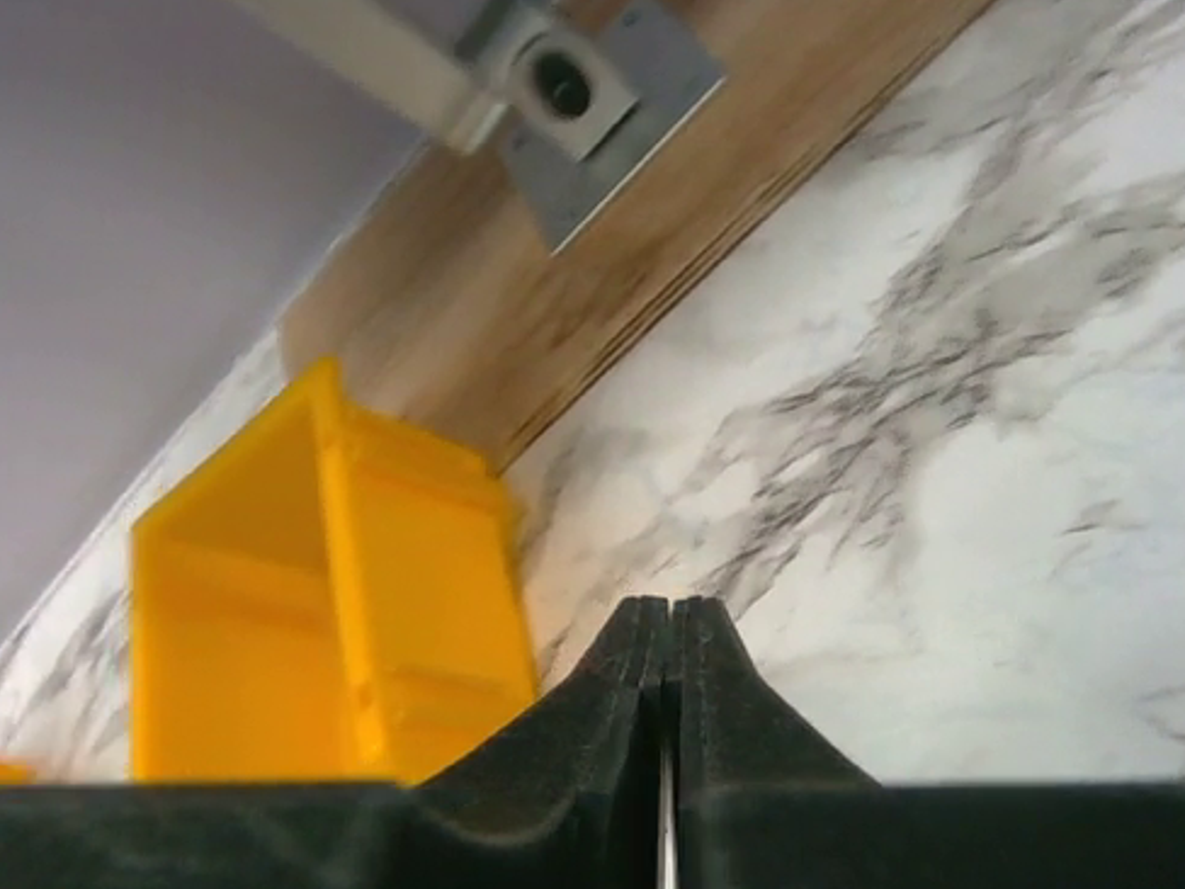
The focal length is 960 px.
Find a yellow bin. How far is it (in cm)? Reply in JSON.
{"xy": [370, 528], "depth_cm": 28.8}
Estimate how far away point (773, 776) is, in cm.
7.9
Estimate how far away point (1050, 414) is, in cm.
25.5
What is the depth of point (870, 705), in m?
0.255
